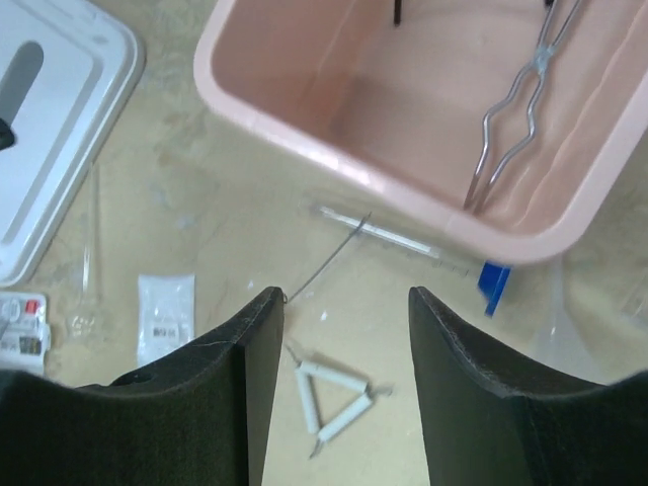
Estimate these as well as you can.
Looking through the camera, the spot at x=628, y=297 is about twenty-nine centimetres away.
By my estimate, the spot at x=37, y=266 is forty-six centimetres from the camera.
Of the spot at x=385, y=403 and the spot at x=178, y=277, the one nearer the lens is the spot at x=385, y=403.
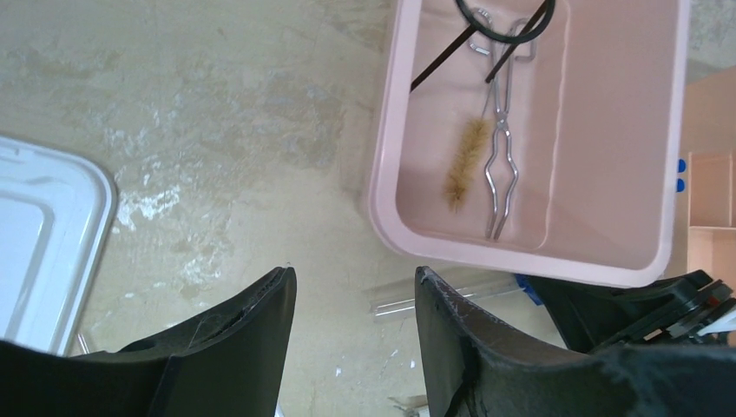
Looking through the camera, the spot at x=350, y=326 is about thirty-four centimetres away.
By my estimate, the spot at x=148, y=219 is thirty centimetres from the camera.
Of the spot at x=73, y=281 and the spot at x=486, y=256, the one nearer the lens is the spot at x=486, y=256.
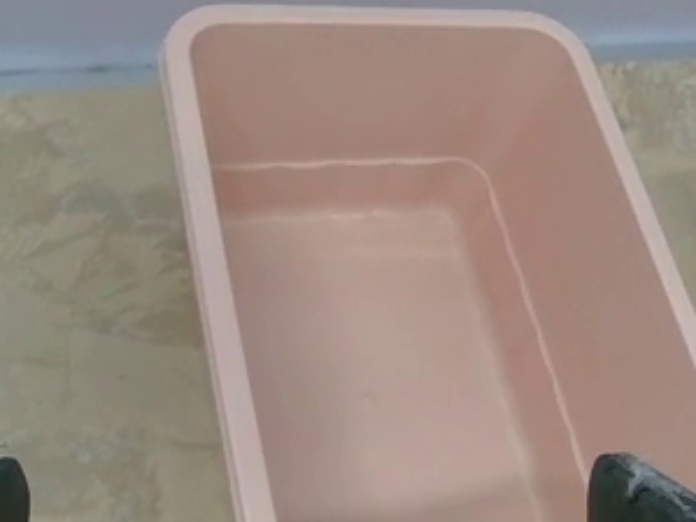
Looking through the camera, the spot at x=84, y=381 is about fifty-one centimetres away.
By my estimate, the spot at x=15, y=122 is fifty-eight centimetres from the camera.
Of the spot at x=164, y=152 and the spot at x=133, y=502, the one nearer the lens is the spot at x=133, y=502.
